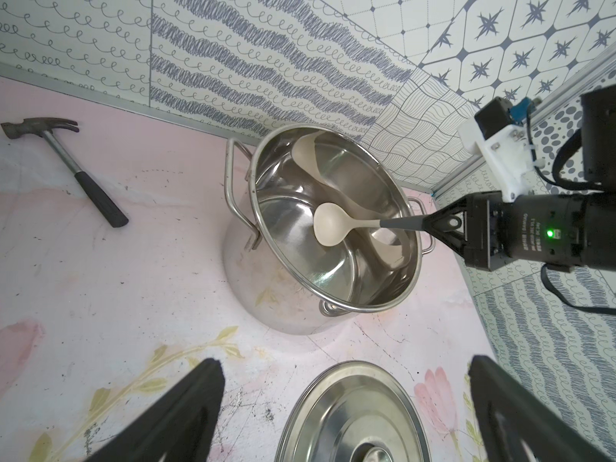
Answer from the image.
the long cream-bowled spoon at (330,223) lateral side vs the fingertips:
Left.
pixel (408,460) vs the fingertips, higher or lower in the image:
Lower.
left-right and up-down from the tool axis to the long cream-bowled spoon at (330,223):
Left 29 mm; down 136 mm.
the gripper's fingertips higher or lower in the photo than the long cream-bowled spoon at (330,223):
Lower.
